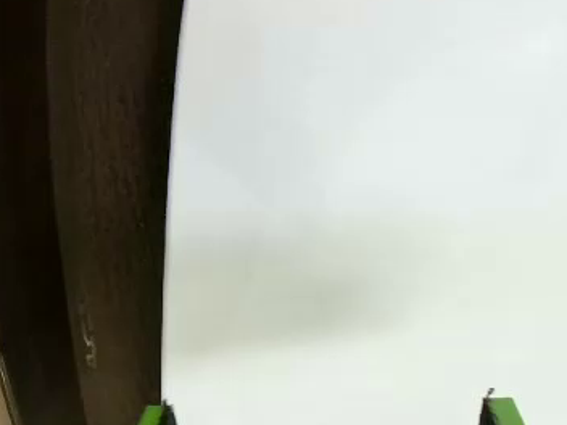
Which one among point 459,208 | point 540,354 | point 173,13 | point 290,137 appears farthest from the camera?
point 540,354

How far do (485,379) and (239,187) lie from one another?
136 mm

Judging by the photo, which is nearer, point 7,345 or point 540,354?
point 7,345

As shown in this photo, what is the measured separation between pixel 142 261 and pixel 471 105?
106 millimetres

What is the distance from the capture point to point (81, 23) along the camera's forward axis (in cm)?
13.0

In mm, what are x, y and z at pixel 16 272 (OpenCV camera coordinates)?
(-69, 15, 140)

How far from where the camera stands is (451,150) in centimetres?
17.0

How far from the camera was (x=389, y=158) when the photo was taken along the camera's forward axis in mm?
165

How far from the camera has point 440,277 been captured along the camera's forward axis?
0.623ft

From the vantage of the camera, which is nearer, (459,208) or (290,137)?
(290,137)

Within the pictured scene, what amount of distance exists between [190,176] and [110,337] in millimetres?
57

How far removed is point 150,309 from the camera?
0.548ft

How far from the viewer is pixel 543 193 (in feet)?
0.62

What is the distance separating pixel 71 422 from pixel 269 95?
12.0 centimetres

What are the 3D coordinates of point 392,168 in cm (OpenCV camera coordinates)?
(3.1, -1.3, 16.7)

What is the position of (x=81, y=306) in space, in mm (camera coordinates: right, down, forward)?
(-59, 27, 161)

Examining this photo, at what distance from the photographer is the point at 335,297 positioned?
181mm

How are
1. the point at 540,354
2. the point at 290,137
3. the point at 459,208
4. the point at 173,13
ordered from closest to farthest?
the point at 173,13 < the point at 290,137 < the point at 459,208 < the point at 540,354

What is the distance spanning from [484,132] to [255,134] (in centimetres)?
7.1

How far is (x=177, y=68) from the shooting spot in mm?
140

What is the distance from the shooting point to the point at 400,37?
15.0 centimetres

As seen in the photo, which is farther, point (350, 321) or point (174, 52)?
point (350, 321)

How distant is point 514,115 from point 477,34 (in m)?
0.03
